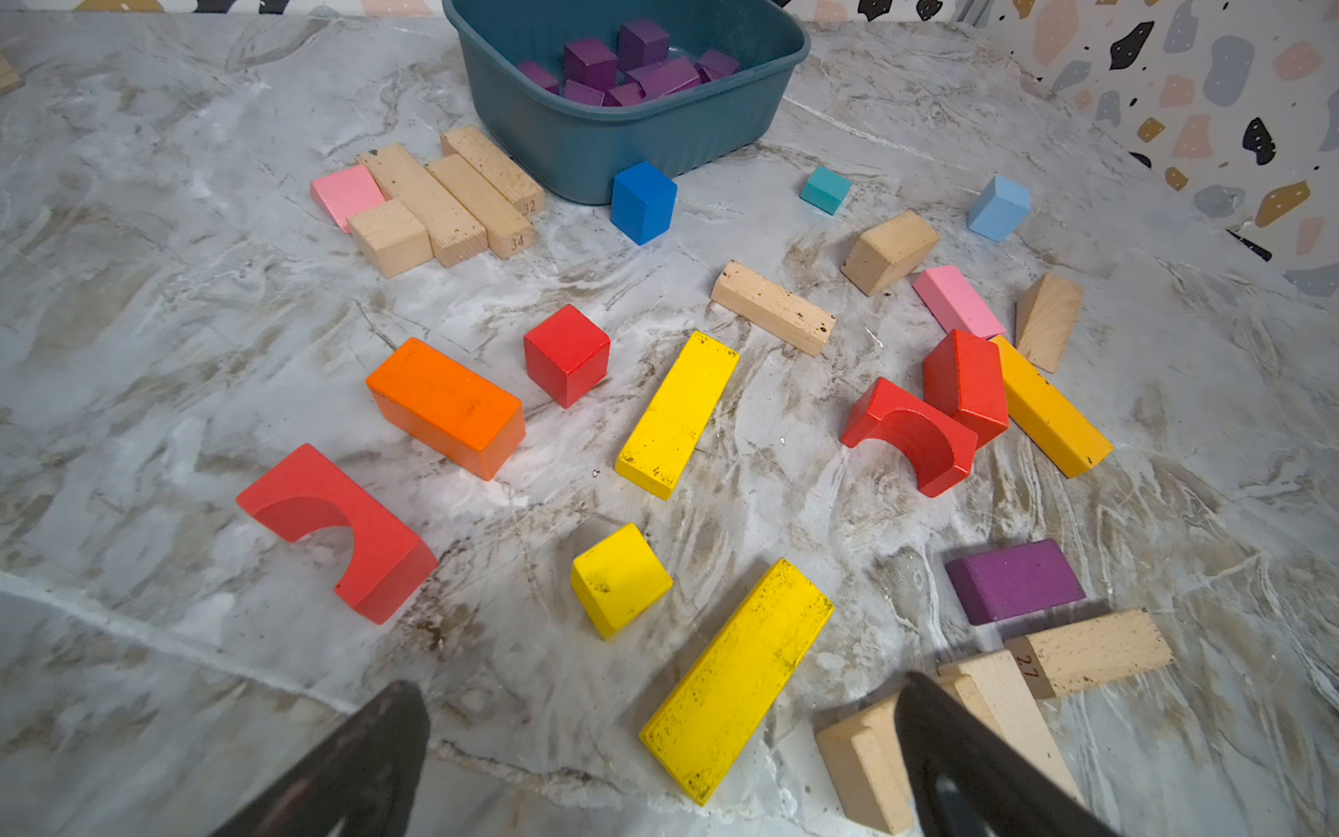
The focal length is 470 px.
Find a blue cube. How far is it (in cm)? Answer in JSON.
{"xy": [1001, 207], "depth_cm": 36.8}
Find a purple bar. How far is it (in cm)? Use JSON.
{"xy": [1020, 579], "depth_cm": 22.4}
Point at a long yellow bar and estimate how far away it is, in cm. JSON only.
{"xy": [1067, 437], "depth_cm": 27.3}
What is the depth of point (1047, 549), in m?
0.236
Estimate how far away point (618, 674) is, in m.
0.183
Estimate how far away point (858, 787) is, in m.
0.168
